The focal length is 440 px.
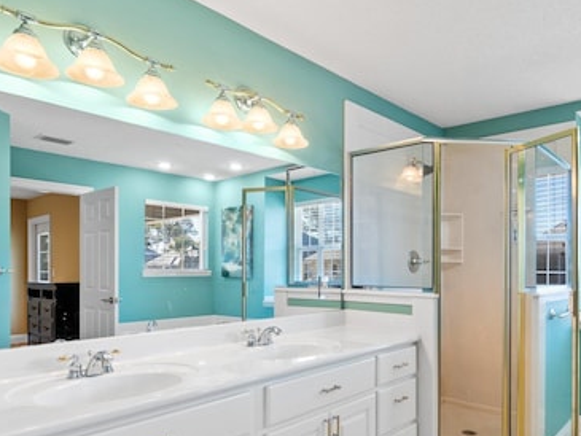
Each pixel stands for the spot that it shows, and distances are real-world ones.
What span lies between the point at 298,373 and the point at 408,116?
2.61 m

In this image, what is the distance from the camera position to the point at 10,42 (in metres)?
1.69

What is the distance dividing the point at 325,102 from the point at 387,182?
0.67 m

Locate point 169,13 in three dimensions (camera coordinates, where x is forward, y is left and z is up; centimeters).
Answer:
(224, 53, 93)

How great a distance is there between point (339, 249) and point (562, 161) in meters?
1.47

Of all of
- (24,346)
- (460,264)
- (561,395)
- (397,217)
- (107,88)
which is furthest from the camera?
(460,264)

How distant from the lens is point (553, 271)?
2.55m

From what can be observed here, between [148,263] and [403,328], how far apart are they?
1458mm

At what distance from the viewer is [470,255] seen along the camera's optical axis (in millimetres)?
3653

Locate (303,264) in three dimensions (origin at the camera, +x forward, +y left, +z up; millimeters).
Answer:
(2743, -92, -297)

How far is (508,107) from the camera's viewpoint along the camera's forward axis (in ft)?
11.4

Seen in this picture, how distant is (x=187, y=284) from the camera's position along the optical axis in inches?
87.1

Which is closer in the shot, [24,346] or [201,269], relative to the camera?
[24,346]

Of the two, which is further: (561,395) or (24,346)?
(561,395)

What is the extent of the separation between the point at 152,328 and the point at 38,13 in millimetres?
1287

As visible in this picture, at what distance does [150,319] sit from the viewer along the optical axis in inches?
80.7

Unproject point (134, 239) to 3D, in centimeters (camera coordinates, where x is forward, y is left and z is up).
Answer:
(208, 67, -11)

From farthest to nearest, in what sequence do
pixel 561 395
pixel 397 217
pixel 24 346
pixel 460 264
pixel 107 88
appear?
pixel 460 264
pixel 397 217
pixel 561 395
pixel 107 88
pixel 24 346

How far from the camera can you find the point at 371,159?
3045mm

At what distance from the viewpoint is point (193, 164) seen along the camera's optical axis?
2.29 meters

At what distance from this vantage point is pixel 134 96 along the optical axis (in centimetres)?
201

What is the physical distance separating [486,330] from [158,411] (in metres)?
2.87

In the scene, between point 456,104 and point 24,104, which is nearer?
point 24,104
